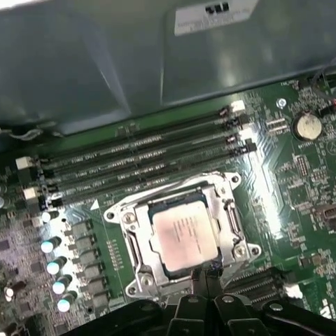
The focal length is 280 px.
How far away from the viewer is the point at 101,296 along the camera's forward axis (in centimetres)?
19.4

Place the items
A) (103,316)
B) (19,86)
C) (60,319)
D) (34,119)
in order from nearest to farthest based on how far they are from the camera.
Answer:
1. (103,316)
2. (19,86)
3. (34,119)
4. (60,319)

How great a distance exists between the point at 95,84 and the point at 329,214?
181mm

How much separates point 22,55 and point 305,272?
0.224m

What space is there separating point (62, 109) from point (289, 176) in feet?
0.545

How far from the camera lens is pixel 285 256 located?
20.6 cm

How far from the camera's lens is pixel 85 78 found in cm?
12.8

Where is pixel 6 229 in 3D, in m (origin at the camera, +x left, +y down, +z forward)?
(0.113, 0.043, 0.201)

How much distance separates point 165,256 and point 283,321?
0.112 m

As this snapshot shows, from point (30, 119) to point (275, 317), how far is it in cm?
15.9

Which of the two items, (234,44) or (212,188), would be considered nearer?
(234,44)

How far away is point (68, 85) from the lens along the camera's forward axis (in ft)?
0.430

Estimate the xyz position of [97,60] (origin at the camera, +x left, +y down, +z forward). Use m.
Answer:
(0.028, -0.043, 0.115)

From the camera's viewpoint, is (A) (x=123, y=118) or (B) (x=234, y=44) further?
(A) (x=123, y=118)

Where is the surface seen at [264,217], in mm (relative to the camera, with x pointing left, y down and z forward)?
(-74, 38, 207)

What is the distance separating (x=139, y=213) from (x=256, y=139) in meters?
0.103

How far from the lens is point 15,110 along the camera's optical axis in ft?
0.481

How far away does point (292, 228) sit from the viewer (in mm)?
207

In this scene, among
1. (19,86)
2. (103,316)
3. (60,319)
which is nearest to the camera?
(103,316)

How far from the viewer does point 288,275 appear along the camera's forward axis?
186 millimetres

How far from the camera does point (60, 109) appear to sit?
0.160 m

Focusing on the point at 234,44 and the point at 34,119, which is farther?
the point at 34,119

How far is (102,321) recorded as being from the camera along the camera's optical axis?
0.088m
